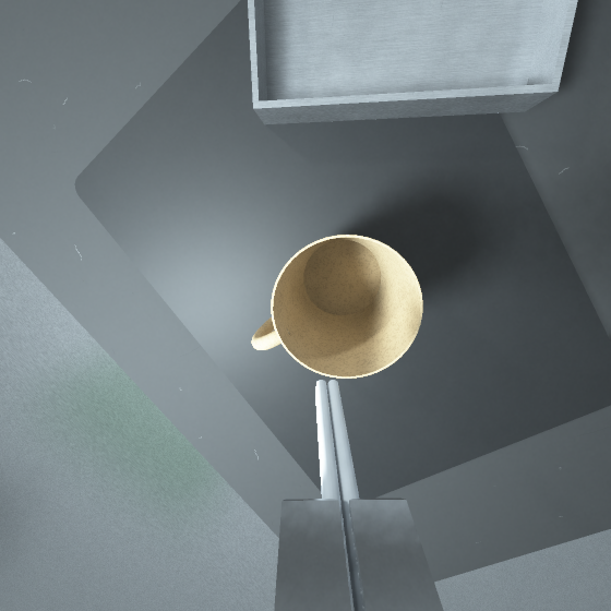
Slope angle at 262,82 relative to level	88 degrees
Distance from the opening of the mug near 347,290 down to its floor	10.1 cm
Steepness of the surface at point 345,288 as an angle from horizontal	0 degrees
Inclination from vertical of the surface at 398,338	2 degrees
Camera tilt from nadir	18 degrees
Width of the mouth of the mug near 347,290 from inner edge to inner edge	8.3 cm
